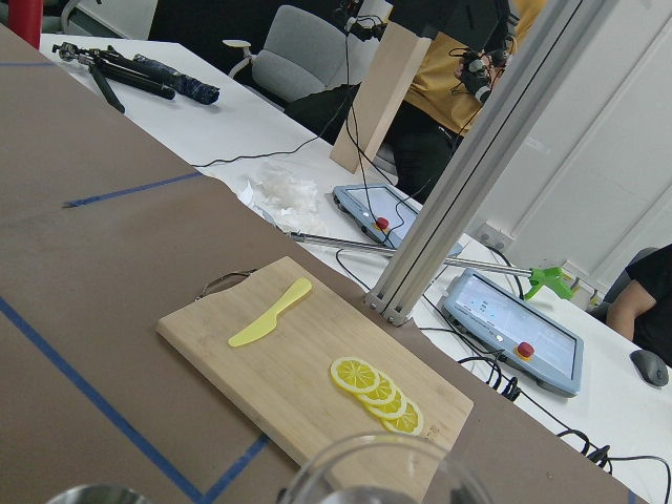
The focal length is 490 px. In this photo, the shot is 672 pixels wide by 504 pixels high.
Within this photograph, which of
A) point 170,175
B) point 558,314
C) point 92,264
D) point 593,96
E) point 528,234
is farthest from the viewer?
point 528,234

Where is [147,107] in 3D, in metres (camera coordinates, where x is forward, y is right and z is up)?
(1.186, -0.464, 0.349)

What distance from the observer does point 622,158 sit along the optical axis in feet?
7.14

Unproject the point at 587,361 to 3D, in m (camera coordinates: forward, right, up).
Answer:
(1.070, 0.552, -0.246)

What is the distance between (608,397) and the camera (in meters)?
0.99

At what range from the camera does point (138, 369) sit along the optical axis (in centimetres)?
49.1

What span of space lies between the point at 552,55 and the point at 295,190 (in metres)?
0.64

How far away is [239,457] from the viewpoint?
1.513 ft

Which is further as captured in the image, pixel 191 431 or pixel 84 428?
pixel 191 431

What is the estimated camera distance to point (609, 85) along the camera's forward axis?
6.920 ft

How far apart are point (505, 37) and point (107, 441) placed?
112.5 centimetres

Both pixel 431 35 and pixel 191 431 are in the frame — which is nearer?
pixel 191 431

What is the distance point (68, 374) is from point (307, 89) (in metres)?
2.14

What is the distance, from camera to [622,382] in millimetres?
1057

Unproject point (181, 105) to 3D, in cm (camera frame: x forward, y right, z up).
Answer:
(127.5, -41.0, 38.1)

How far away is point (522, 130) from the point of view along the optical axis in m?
0.55

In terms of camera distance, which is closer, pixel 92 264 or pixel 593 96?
pixel 92 264

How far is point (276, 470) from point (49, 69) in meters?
0.86

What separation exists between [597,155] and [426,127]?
1048mm

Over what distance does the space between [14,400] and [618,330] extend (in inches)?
62.20

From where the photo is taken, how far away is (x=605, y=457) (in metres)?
0.72

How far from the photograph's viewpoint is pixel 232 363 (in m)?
0.52

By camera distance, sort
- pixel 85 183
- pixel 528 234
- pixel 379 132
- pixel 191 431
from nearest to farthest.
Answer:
pixel 191 431
pixel 85 183
pixel 379 132
pixel 528 234
